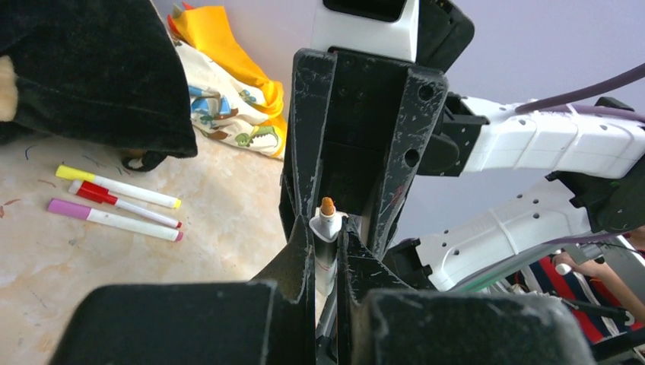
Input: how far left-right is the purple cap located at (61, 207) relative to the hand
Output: 23.9 cm to the left.
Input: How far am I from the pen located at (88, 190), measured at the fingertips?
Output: 28.5 cm.
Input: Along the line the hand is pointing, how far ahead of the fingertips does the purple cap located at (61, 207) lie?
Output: 8.8 cm.
